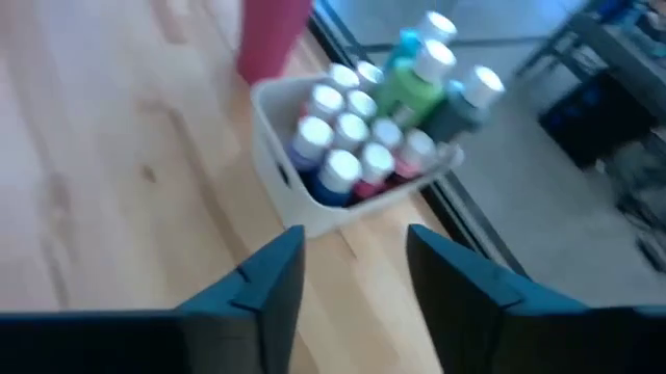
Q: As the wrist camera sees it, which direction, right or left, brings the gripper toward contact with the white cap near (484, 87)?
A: right
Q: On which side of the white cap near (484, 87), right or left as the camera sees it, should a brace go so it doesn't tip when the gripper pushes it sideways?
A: right
